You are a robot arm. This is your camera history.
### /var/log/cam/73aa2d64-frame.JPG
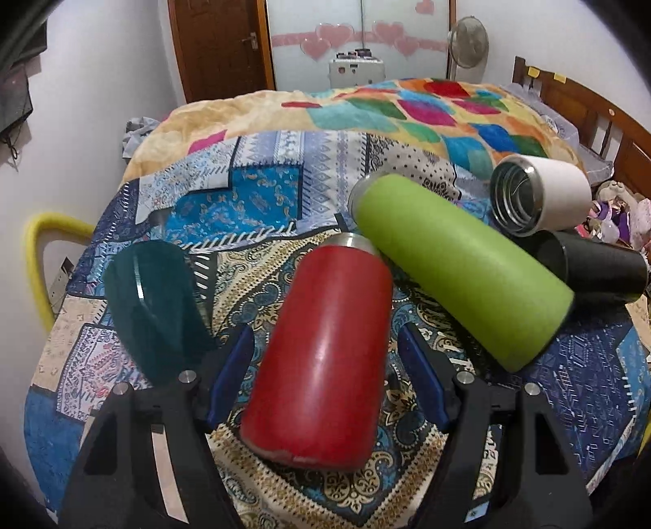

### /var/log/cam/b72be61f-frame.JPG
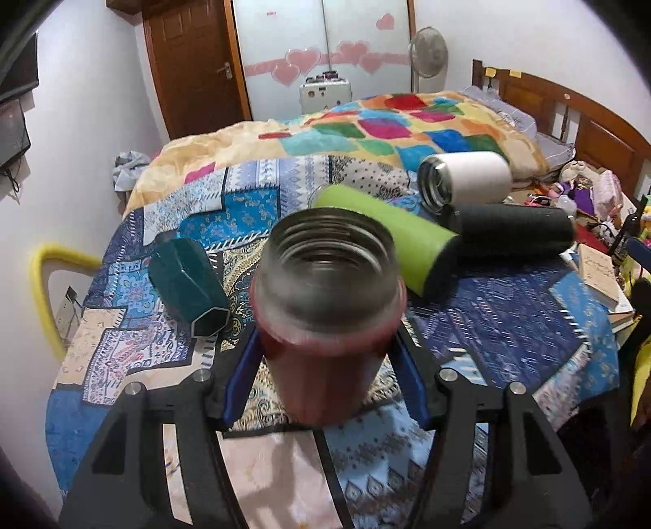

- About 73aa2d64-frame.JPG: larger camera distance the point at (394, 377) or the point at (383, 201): The point at (383, 201).
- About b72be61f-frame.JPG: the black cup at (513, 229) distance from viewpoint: 21 cm.
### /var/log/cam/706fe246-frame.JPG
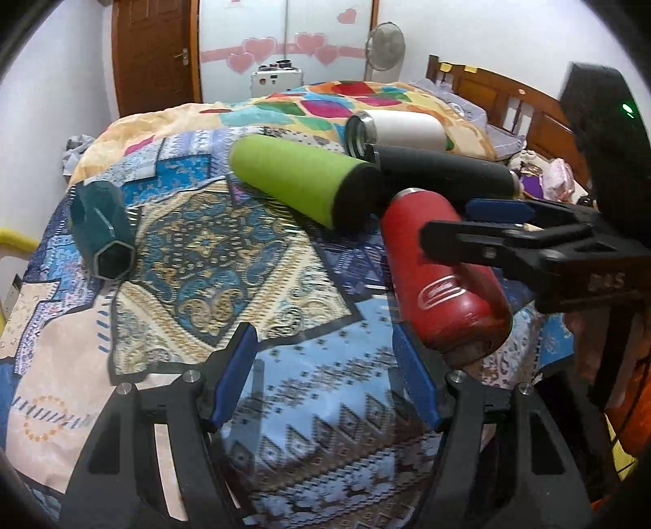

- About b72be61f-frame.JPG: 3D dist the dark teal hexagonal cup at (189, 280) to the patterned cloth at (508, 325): 30 cm.
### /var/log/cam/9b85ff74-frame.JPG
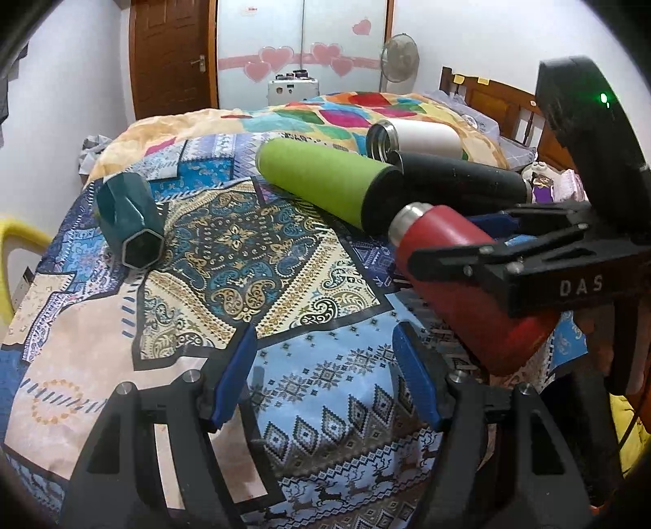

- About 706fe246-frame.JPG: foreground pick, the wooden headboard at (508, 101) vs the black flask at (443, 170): The black flask.
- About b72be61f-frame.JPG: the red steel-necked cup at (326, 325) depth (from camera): 8 cm.
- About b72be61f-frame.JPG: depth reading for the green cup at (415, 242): 20 cm.
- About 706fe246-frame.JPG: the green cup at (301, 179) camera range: 19 cm.
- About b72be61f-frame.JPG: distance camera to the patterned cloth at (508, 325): 18 cm.
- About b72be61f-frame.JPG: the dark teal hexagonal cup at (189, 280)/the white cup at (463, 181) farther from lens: The white cup.
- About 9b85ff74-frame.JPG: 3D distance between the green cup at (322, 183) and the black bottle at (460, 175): 15 cm.
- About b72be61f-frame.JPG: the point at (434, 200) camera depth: 31 cm.
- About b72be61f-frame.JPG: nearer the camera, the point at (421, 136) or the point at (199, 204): The point at (199, 204).
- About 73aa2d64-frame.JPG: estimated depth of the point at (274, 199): 37 cm.
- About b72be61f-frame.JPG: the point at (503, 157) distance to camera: 66 cm.
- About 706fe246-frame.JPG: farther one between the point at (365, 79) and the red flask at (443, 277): The point at (365, 79).
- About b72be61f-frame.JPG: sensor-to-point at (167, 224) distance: 49 cm.
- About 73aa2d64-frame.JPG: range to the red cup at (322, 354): 9 cm.
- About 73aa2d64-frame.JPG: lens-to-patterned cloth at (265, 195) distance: 37 cm.
